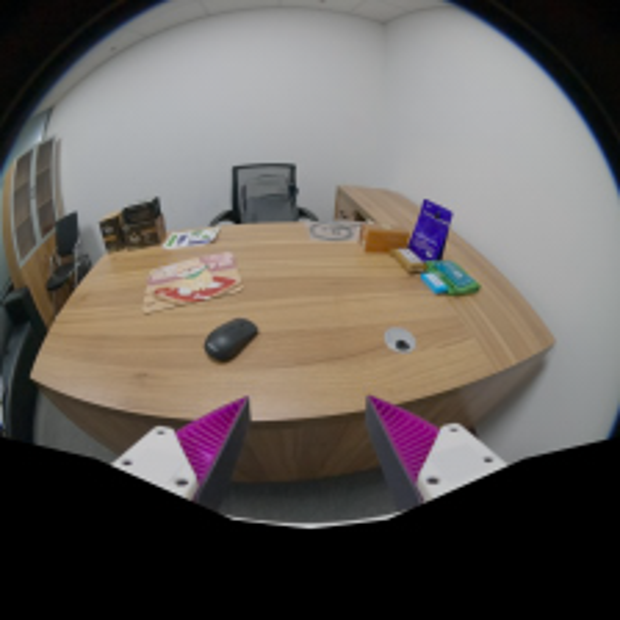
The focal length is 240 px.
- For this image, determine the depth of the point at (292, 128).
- 1480 mm
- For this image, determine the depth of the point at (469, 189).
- 902 mm
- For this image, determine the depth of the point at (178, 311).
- 479 mm
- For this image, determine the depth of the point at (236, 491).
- 776 mm
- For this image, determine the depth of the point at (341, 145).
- 1614 mm
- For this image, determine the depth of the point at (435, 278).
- 619 mm
